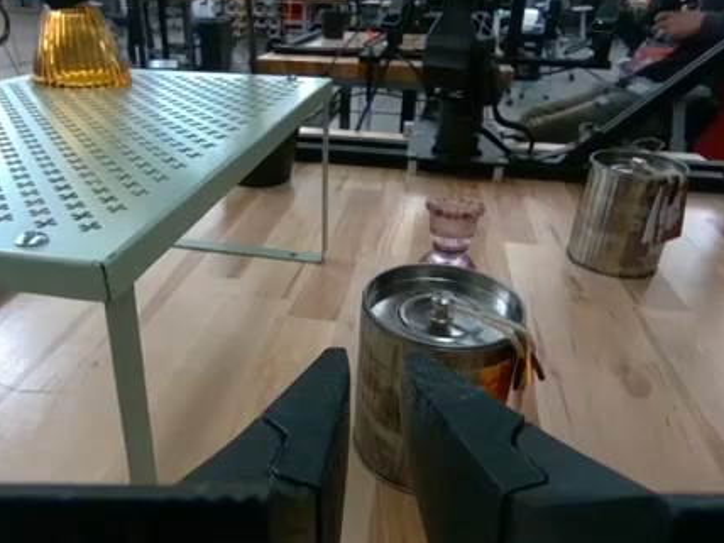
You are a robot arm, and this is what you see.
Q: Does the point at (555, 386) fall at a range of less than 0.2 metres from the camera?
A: no
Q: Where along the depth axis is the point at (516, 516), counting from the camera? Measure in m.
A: 0.056 metres
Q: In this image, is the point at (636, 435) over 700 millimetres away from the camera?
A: no
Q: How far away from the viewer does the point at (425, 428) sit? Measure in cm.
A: 8.6 centimetres
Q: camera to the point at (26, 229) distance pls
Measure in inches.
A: 6.7 inches
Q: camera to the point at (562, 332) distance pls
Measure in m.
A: 0.414 metres
